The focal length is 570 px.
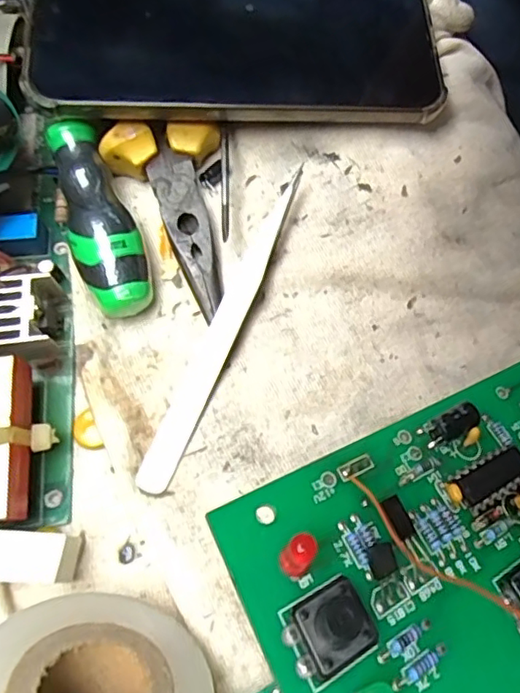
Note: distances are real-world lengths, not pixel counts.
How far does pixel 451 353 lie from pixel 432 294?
0.024 m

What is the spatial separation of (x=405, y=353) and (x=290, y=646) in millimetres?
122

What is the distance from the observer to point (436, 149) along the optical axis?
23.0cm

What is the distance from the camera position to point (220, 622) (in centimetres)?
18.8

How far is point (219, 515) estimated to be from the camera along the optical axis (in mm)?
115

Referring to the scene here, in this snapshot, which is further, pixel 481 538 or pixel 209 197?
pixel 209 197

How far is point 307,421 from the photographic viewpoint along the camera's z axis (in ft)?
0.681

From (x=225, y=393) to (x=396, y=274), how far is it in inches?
3.02

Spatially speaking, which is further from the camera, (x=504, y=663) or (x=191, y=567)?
(x=191, y=567)

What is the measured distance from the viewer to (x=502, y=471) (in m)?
0.126

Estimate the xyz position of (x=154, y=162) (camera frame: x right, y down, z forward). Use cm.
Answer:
(-4.1, -7.4, 22.7)

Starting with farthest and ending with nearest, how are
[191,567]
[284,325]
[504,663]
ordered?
[284,325]
[191,567]
[504,663]

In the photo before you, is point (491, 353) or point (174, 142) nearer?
point (491, 353)

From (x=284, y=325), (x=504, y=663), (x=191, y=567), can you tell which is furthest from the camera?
(x=284, y=325)

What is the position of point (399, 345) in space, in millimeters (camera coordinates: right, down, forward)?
(52, -1, 207)

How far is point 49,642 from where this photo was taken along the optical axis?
0.544ft

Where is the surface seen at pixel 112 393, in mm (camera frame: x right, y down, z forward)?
(-49, 15, 212)

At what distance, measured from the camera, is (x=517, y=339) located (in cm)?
20.6

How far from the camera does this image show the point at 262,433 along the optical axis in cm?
20.9

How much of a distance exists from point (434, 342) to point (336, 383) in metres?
0.039

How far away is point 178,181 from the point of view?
226mm

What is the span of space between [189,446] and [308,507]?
0.096m

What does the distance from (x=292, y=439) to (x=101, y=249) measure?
0.095 m
